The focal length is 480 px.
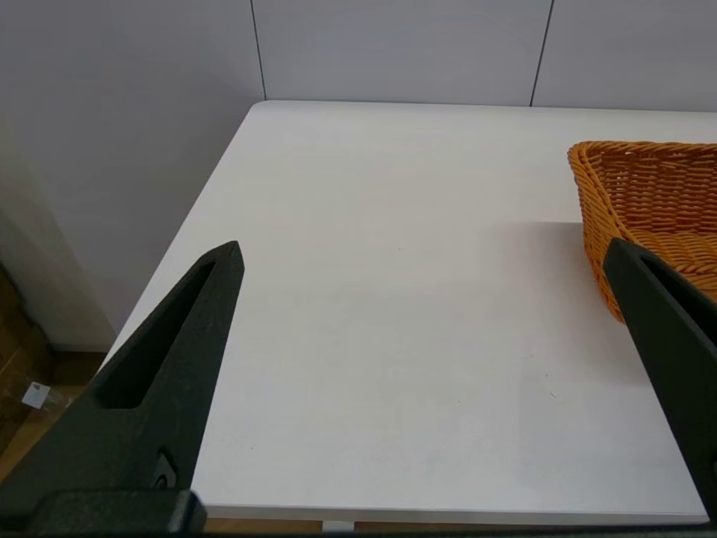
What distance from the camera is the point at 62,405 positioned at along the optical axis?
3.567ft

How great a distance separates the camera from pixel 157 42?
2.199 feet

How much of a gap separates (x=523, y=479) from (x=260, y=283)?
10.18 inches

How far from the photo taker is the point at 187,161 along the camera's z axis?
0.785 m

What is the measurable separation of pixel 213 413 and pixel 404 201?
0.969 feet

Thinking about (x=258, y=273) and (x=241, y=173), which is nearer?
(x=258, y=273)

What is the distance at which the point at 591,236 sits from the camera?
0.395 m

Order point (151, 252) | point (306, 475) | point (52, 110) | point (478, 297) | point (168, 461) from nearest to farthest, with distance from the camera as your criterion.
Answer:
1. point (168, 461)
2. point (306, 475)
3. point (478, 297)
4. point (52, 110)
5. point (151, 252)

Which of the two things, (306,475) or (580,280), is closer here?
(306,475)

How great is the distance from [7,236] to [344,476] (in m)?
0.924

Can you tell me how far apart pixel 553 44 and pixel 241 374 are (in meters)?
0.598

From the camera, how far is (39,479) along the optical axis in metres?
0.067

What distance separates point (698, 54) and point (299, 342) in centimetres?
68.5

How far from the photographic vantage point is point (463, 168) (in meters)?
0.573

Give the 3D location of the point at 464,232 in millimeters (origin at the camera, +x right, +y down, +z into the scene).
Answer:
(106, -37, 476)

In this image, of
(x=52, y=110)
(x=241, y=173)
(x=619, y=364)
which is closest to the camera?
(x=619, y=364)

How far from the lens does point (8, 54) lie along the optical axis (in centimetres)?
69.5

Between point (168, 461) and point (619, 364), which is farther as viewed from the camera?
point (619, 364)

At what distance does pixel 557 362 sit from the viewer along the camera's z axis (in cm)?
35.3

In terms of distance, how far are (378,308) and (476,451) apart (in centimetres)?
14.1

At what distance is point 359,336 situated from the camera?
376mm

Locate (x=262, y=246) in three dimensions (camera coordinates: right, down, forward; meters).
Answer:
(-0.089, -0.021, 0.462)

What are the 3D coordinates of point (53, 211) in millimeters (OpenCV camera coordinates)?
(-523, -98, 868)
